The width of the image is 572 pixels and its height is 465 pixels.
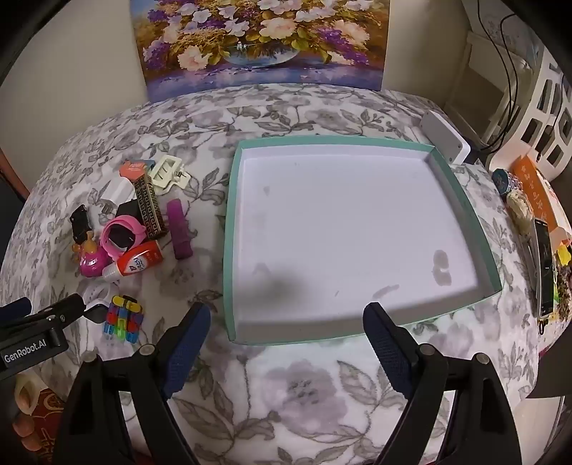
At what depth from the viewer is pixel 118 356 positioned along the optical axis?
0.525 feet

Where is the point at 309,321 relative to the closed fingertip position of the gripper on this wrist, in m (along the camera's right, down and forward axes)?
(0.020, 0.029, 0.051)

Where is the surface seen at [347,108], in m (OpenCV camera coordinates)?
(0.116, -0.252, 0.337)

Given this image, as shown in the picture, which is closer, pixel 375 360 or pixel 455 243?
pixel 375 360

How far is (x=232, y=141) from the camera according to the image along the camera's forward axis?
0.961 feet

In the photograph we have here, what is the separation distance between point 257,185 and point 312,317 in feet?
0.521

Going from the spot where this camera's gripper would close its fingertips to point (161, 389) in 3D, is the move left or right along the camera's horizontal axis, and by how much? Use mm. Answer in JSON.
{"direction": "left", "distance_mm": 42}

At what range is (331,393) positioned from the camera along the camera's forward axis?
15.1 centimetres

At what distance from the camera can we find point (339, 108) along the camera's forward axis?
33.7cm

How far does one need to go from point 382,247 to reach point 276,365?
0.499 ft

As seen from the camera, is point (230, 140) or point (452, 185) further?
point (230, 140)

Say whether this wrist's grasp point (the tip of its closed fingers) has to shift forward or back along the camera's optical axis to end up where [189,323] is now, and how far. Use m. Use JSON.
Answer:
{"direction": "back", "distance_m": 0.042}

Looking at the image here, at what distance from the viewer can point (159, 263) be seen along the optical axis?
0.210m

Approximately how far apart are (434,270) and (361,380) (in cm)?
13.6

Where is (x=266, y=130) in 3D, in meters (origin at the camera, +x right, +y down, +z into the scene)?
(-0.028, -0.179, 0.306)

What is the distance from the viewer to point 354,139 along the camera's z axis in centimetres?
25.5

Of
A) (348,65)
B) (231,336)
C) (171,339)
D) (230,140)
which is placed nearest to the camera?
(171,339)

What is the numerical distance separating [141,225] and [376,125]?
1.261 feet

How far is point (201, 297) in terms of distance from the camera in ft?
0.636

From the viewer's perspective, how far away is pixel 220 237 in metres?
0.223

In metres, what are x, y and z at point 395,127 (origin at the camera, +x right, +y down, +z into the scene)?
(0.198, -0.212, 0.316)

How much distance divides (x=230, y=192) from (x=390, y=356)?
0.197 metres

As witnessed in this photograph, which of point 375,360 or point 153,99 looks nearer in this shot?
point 375,360

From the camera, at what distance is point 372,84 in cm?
37.9

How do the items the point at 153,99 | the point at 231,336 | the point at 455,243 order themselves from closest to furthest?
the point at 231,336
the point at 455,243
the point at 153,99

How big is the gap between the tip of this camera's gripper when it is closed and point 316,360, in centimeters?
7.4

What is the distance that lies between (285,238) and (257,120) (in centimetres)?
23.1
